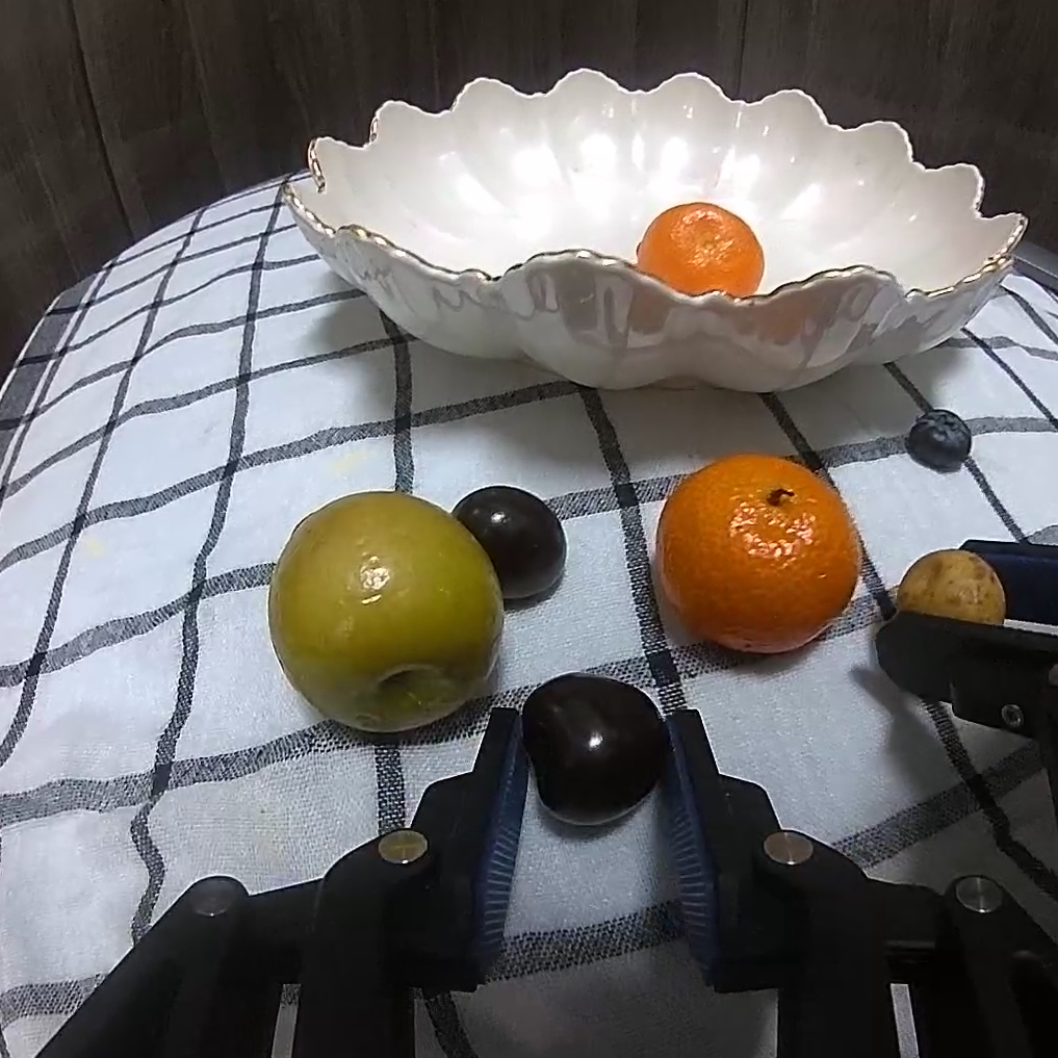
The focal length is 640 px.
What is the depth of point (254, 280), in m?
0.262
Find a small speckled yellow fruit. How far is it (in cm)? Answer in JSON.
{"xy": [951, 588], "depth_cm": 12.0}
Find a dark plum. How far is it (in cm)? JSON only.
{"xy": [514, 541], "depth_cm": 14.2}
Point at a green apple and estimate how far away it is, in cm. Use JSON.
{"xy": [384, 614], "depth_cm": 10.5}
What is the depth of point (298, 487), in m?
0.178
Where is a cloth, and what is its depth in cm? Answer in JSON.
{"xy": [186, 442], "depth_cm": 18.9}
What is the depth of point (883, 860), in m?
0.113
